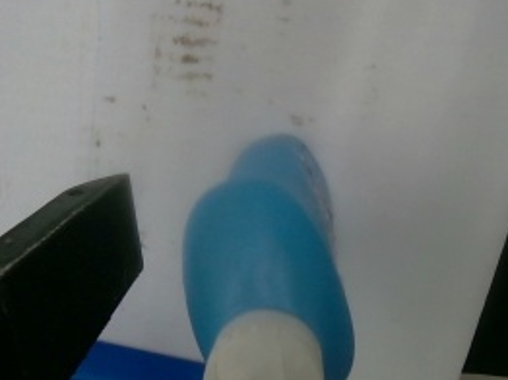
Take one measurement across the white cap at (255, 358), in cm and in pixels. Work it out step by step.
Actual size ~ 3.0 cm
Endpoints: (210, 358), (320, 358)
Size in the image = 320 - 210 = 110 px
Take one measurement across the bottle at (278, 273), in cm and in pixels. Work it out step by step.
Actual size ~ 5.0 cm
Endpoints: (184, 290), (333, 264)
Size in the image = sqrt((333 - 184)**2 + (290 - 264)**2) = 151 px
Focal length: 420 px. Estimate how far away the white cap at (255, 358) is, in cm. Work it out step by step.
Distance = focal length * actual size / size in the image = 420 * 3.0 / 110 = 11.5 cm
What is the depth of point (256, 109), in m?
0.282
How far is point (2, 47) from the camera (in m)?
0.276
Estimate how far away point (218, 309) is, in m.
0.126
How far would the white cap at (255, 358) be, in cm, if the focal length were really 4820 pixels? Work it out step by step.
Distance = focal length * actual size / size in the image = 4820 * 3.0 / 110 = 131.5 cm
